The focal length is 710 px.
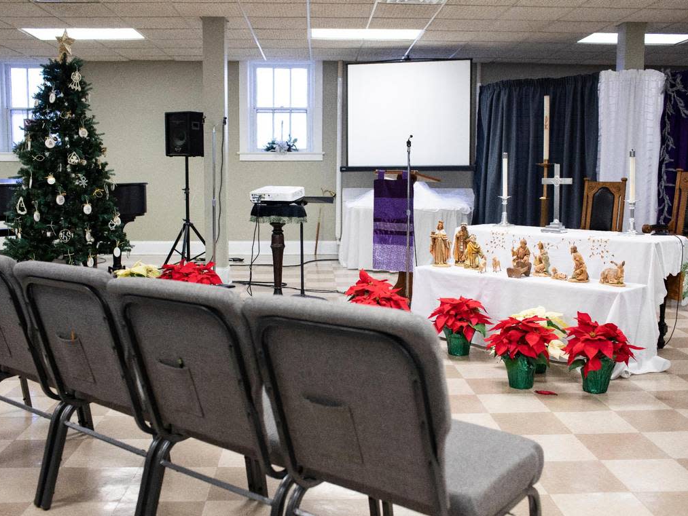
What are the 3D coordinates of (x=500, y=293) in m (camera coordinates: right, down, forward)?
(1.00, 0.23, 4.52)

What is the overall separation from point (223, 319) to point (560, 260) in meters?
3.51

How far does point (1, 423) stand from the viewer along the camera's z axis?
3.25 m

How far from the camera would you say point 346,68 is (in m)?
9.42

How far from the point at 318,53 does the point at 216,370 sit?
7.78 metres

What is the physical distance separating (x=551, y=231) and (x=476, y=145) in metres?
4.73

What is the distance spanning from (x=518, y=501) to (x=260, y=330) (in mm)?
748

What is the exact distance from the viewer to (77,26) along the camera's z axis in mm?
7419

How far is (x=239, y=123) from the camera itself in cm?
969

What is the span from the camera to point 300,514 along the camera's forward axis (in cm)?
177

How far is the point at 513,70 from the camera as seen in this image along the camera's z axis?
32.1ft

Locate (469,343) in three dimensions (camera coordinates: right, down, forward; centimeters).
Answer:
(81, 55, 456)

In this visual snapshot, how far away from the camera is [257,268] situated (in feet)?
28.3

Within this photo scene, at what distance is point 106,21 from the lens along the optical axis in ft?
23.6

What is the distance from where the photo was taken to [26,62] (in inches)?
382

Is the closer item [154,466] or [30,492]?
[154,466]

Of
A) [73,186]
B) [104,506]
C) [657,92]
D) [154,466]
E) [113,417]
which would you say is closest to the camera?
[154,466]

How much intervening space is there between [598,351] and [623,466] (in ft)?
3.15

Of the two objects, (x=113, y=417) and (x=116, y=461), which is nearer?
(x=116, y=461)

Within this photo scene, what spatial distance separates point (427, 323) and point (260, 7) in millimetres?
5841

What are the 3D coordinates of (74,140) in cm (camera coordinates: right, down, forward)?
(-215, -93, 565)

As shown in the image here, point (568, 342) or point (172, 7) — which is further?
point (172, 7)

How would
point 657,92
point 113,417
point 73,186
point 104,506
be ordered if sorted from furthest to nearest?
1. point 657,92
2. point 73,186
3. point 113,417
4. point 104,506
